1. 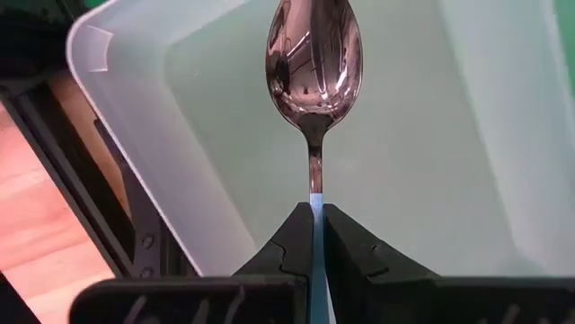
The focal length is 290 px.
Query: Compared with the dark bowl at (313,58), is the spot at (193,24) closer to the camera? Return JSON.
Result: {"answer": false}
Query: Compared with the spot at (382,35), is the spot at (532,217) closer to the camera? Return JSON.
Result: {"answer": false}
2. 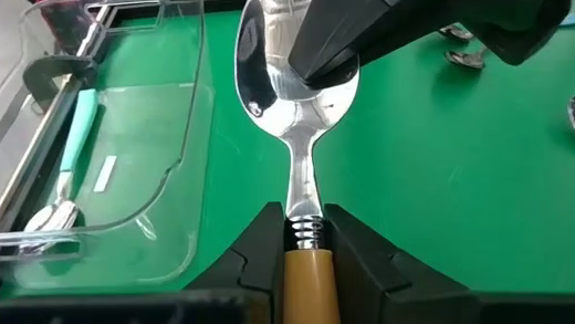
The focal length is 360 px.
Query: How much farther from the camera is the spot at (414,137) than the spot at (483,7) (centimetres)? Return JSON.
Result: {"answer_cm": 22.5}
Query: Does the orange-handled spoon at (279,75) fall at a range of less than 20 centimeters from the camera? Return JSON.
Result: {"answer": true}
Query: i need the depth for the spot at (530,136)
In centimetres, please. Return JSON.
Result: {"answer_cm": 33.5}
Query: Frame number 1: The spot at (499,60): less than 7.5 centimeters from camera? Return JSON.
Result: {"answer": false}
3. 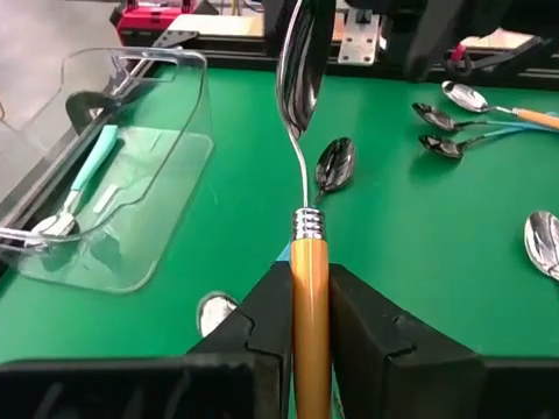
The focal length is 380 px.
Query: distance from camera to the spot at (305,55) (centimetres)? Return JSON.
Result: {"answer_cm": 11.0}
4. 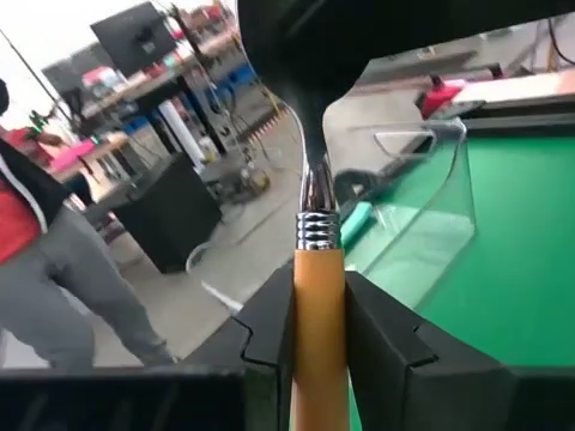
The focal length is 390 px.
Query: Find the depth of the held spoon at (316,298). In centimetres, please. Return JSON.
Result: {"answer_cm": 9.0}
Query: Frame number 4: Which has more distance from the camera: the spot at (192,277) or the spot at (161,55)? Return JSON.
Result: {"answer": "spot at (161,55)"}
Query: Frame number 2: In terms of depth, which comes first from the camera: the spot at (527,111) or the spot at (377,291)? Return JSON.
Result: {"answer": "spot at (377,291)"}
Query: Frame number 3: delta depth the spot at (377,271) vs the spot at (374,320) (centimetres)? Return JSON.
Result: {"answer_cm": 27.3}
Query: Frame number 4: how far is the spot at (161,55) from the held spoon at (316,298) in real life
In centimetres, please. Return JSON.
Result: {"answer_cm": 337.0}
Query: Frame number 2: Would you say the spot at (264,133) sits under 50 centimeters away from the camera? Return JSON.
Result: {"answer": true}
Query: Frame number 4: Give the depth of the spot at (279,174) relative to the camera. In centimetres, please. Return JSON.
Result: {"answer_cm": 308.7}
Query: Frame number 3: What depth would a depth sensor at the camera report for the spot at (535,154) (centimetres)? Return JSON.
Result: {"answer_cm": 42.9}
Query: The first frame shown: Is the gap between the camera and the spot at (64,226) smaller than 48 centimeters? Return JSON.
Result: {"answer": true}
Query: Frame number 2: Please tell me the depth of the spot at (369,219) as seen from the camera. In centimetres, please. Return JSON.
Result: {"answer_cm": 28.9}
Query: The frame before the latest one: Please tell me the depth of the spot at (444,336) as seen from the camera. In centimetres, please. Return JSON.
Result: {"answer_cm": 6.5}
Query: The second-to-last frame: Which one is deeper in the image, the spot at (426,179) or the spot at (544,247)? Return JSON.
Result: {"answer": "spot at (426,179)"}
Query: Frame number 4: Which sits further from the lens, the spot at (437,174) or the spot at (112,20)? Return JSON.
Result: {"answer": "spot at (112,20)"}
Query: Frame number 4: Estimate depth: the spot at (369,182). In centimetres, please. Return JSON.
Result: {"answer_cm": 51.2}
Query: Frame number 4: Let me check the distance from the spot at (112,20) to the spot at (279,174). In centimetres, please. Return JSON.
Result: {"answer_cm": 163.5}
